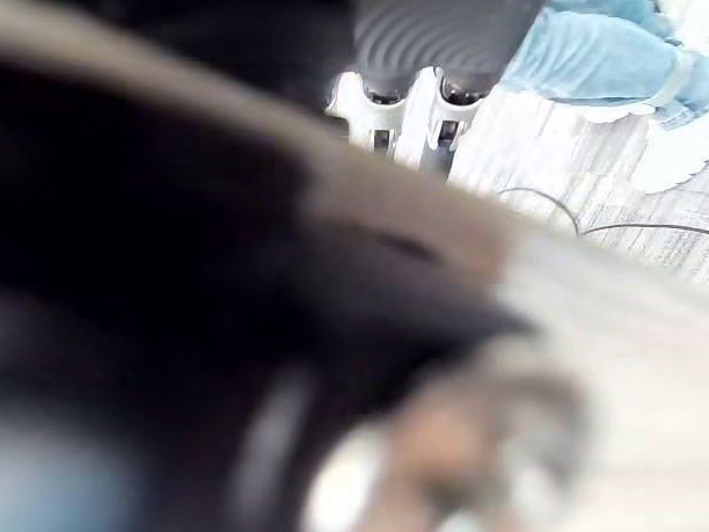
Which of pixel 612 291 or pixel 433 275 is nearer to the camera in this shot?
pixel 433 275

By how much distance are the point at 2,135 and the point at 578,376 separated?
4.53 inches

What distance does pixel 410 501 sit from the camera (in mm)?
65

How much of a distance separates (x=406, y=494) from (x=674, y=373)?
7.6cm

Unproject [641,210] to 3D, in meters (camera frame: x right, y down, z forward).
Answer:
(0.557, -0.108, 0.711)

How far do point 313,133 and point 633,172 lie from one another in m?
0.891

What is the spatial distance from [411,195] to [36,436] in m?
0.071

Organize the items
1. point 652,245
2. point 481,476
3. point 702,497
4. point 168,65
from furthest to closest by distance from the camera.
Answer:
point 652,245, point 702,497, point 481,476, point 168,65

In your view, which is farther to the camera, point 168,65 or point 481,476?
point 481,476

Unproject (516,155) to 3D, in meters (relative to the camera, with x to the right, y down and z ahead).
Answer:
(0.426, -0.291, 0.962)

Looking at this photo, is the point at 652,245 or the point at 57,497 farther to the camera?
the point at 652,245

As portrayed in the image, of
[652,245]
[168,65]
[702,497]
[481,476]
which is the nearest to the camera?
[168,65]

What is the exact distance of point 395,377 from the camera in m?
0.066

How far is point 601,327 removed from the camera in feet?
0.276

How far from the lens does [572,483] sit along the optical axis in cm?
7.9

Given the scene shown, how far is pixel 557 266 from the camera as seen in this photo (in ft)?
0.260

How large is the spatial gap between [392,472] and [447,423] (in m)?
0.014

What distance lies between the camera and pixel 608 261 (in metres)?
0.088

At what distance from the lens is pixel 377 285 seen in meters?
0.063

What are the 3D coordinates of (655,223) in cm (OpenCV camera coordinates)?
(56.8, -8.1, 69.1)

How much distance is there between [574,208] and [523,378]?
2.893 feet

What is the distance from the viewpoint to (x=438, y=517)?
0.066 meters

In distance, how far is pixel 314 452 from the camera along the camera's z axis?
0.195ft
